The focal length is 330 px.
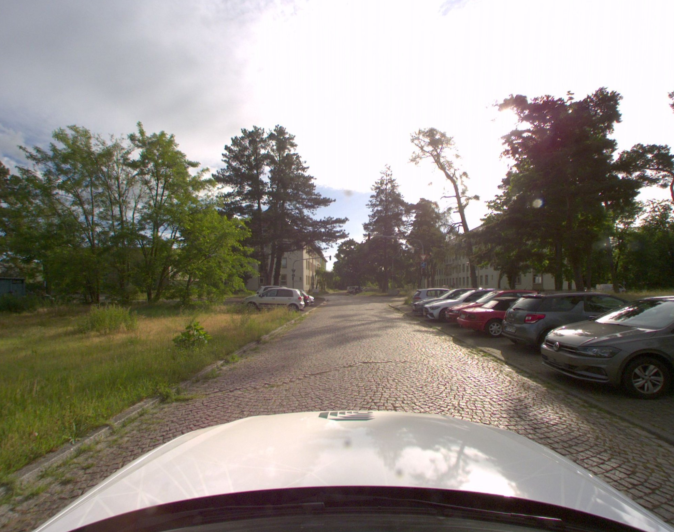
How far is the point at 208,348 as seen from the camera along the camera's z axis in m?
7.15

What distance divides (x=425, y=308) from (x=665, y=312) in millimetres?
9753

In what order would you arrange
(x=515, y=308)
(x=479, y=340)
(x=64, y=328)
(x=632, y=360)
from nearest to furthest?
(x=632, y=360) < (x=515, y=308) < (x=479, y=340) < (x=64, y=328)

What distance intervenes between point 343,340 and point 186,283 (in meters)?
14.6

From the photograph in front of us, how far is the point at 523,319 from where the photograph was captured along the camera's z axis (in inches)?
308

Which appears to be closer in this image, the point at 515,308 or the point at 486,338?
the point at 515,308

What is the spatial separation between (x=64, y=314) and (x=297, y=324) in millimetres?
9775

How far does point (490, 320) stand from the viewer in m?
10.4

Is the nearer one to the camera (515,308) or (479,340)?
(515,308)

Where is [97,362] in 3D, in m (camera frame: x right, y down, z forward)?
(-4.23, 1.69, 5.83)

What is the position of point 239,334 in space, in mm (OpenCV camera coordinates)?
(-2909, 2038, 9847)

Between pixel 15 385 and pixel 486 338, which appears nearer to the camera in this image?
pixel 15 385

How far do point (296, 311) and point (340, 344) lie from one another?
36.0 ft

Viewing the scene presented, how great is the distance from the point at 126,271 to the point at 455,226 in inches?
1315

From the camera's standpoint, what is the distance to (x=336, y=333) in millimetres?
11052

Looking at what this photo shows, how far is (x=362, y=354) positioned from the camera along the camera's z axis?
24.7 ft

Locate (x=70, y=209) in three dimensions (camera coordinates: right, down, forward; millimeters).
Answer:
(-14071, -2922, 17884)

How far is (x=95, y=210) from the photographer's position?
1708 cm

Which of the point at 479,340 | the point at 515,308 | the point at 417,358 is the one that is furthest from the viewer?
the point at 479,340

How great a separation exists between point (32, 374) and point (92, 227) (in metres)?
18.1

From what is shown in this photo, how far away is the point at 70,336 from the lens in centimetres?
973

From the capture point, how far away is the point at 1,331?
10.7 m

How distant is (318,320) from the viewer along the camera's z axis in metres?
16.1
